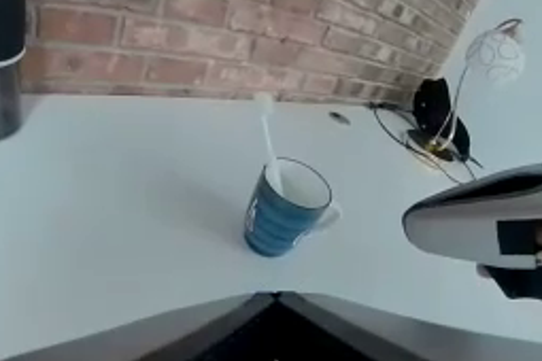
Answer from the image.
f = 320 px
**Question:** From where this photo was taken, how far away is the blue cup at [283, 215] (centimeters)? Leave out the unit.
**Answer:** 30.3

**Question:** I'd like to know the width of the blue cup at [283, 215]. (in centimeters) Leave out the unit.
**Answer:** 9.9

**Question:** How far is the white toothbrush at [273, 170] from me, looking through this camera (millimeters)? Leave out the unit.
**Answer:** 322

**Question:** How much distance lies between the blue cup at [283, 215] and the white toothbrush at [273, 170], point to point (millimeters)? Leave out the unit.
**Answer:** 47

